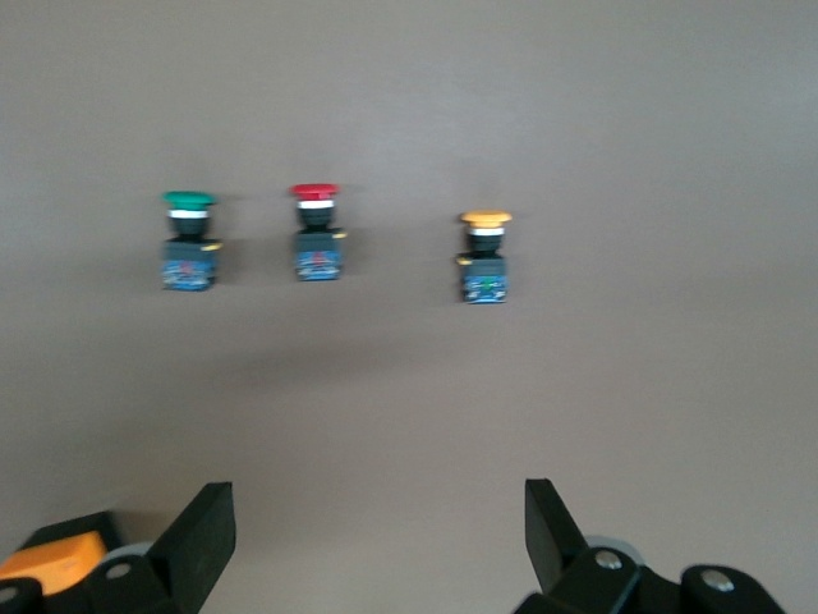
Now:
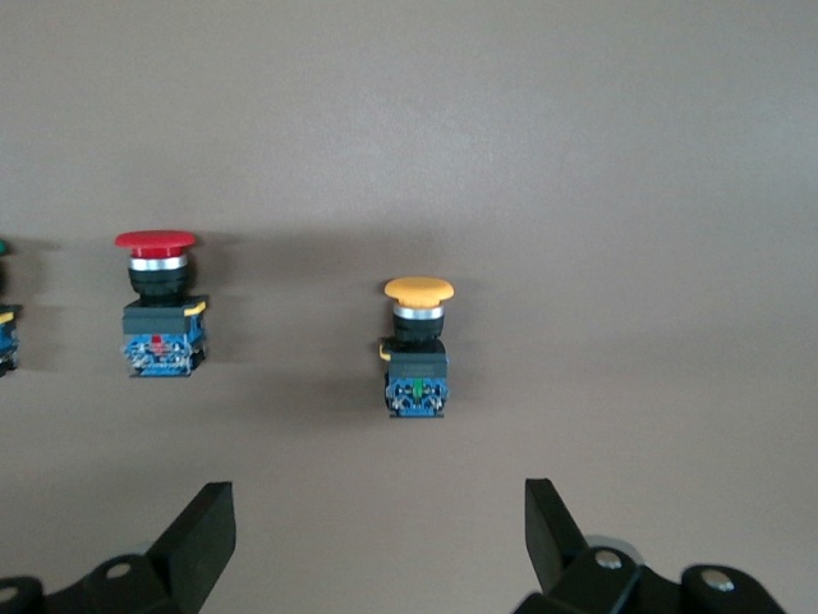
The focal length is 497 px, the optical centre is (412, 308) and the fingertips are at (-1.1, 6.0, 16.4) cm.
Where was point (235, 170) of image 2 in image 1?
[362, 141]
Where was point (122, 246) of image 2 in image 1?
[289, 195]
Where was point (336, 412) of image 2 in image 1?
[428, 305]
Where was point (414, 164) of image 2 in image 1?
[478, 133]
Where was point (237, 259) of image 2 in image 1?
[363, 202]
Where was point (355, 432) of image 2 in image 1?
[441, 319]
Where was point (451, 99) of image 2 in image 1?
[501, 87]
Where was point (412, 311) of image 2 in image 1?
[481, 230]
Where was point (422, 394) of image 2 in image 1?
[490, 287]
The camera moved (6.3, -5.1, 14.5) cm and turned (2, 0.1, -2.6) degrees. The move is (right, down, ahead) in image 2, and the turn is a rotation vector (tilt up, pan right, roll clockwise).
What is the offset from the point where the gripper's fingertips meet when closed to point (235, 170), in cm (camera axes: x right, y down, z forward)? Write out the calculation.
Same point in image 1: (362, 141)
Lens distortion: small
Without the rotation = (362, 141) rotated by (-2, -0.1, 2.6) degrees = (369, 158)
Parallax in x = 369 − 235 = 134 px
Pixels from centre = 369 − 412 = -43 px
Depth = (focal length × move right − pixels from centre × move ahead) / parallax = (497 × 6.3 − (-43) × 14.5) / 134 = (3131.1 − (-623.5)) / 134 = 3754.6 / 134 = 28.0 cm
Right of the camera = (x − centre x) × depth / focal length = (235 − 412) × 28.0 / 497 = -10.0 cm
Down from the camera = (y − centre y) × depth / focal length = (170 − 308) × 28.0 / 497 = -7.8 cm
From the fingertips = (right, down, depth) − fingertips = (-10.0, -7.8, 28.0) − (-1.1, 6.0, 16.4) = (-8.9, -13.8, 11.6) cm
Between the fingers? no
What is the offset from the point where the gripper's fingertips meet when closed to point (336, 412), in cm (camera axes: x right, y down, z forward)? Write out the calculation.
Same point in image 1: (428, 305)
Lens distortion: small
Without the rotation = (428, 305) rotated by (-2, -0.1, 2.6) degrees = (427, 323)
Parallax in x = 427 − 336 = 91 px
Pixels from centre = 427 − 412 = 15 px
Depth = (focal length × move right − pixels from centre × move ahead) / parallax = (497 × 6.3 − 15 × 14.5) / 91 = (3131.1 − 217.5) / 91 = 2913.6 / 91 = 32.0 cm
Right of the camera = (x − centre x) × depth / focal length = (336 − 412) × 32.0 / 497 = -4.9 cm
Down from the camera = (y − centre y) × depth / focal length = (412 − 308) × 32.0 / 497 = 6.7 cm
From the fingertips = (right, down, depth) − fingertips = (-4.9, 6.7, 32.0) − (-1.1, 6.0, 16.4) = (-3.8, 0.7, 15.6) cm
Between the fingers? no
